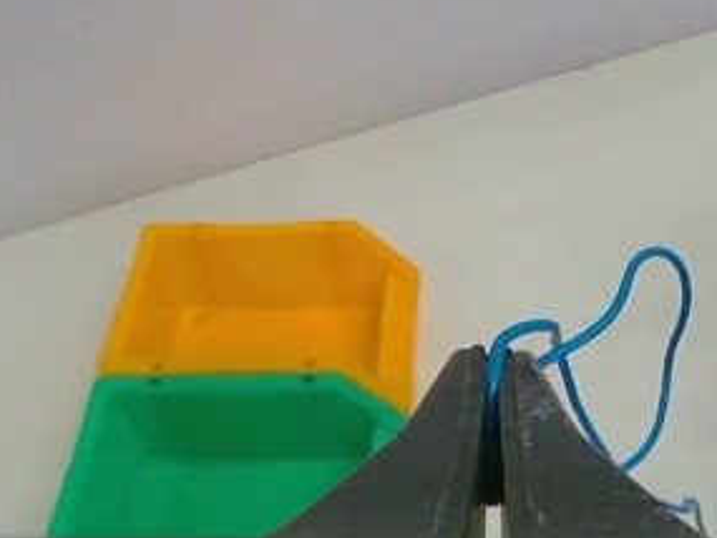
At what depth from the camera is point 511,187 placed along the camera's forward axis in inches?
30.10

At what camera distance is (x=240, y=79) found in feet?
2.460

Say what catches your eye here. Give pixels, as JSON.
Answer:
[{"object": "blue wire", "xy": [683, 312]}]

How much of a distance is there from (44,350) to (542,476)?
2.160 feet

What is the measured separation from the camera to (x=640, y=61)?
2.791ft

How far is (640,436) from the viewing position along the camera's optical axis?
60.8cm

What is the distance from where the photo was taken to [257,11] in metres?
0.713

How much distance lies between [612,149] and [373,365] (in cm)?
27.9

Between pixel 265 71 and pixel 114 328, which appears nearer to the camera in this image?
pixel 114 328

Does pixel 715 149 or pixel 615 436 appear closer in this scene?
pixel 615 436

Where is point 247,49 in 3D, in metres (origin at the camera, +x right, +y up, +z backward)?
(-0.078, 0.160, -0.733)

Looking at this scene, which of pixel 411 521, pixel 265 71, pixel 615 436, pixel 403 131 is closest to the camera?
pixel 411 521

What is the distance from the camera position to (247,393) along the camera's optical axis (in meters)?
0.578

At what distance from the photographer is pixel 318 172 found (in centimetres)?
79.8

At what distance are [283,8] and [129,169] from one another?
17.2 centimetres

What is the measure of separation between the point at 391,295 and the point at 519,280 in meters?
0.105

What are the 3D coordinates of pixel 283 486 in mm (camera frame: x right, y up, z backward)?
(-44, -132, -616)

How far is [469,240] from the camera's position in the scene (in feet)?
2.406
